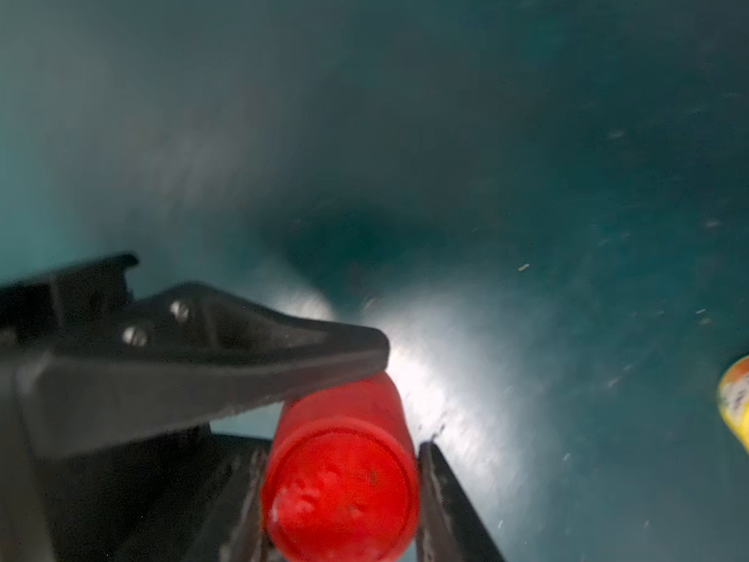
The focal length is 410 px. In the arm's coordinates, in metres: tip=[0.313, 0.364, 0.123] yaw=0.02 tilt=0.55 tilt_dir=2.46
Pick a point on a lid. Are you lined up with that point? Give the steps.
Lid: pixel (339, 495)
Spot straight below the gripper: (333, 470)
Offset right in the image ≈ 0.007 m
Offset up in the image ≈ 0.005 m, after correcting for the viewing angle (in raw pixels, the point is below the landing spot)
Image right, in the arm's axes = (cos(yaw), sin(yaw)) = (cos(0.02), sin(0.02)) = (1.000, 0.020)
Image up, in the arm's axes = (-sin(yaw), cos(yaw)) = (-0.020, 1.000)
Move = offset right × image right + offset up × image up = 0.007 × (1.000, 0.020) + 0.005 × (-0.020, 1.000) = (0.007, 0.005) m
New position = tip + move = (0.313, 0.364) + (0.007, 0.005) = (0.320, 0.369) m
Distance to move = √(0.007² + 0.005²) = 0.009 m
Lined up (within 0.02 m)? 0.009 < 0.02, so yes
